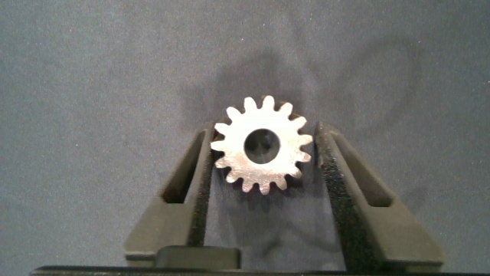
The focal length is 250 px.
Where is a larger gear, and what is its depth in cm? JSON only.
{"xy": [262, 142], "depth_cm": 12.6}
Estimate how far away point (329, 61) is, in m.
0.124
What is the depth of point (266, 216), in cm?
13.8
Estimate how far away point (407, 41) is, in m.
0.123
